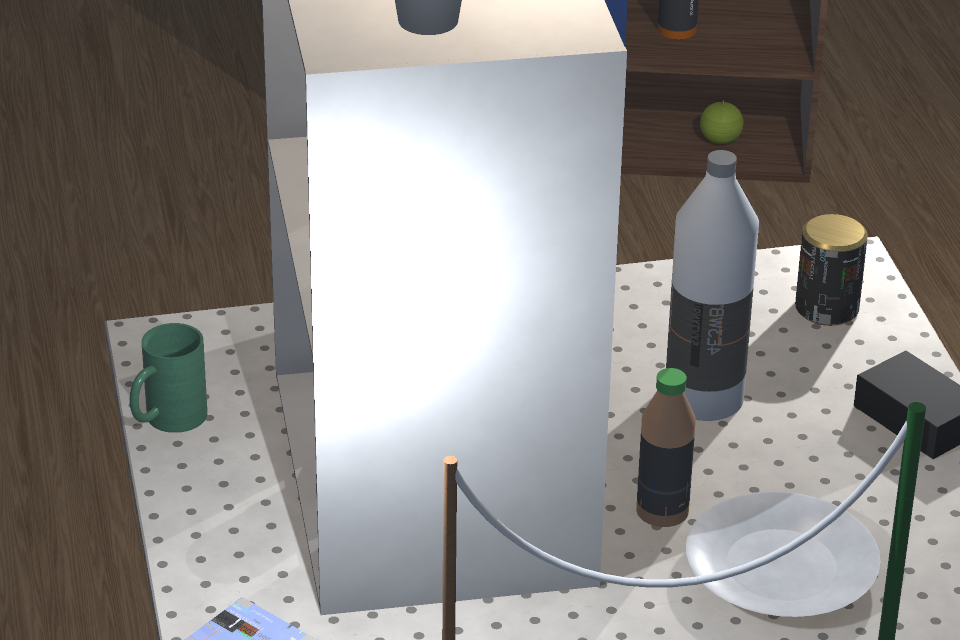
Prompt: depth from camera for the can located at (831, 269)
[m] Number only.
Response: 3.07

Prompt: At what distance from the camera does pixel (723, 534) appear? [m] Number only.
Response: 2.80

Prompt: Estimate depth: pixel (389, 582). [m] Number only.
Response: 2.69

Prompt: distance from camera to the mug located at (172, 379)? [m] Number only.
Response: 2.90

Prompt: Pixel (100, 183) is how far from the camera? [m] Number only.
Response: 4.68

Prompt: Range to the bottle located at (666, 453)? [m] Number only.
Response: 2.76

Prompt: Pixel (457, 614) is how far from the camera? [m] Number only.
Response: 2.70

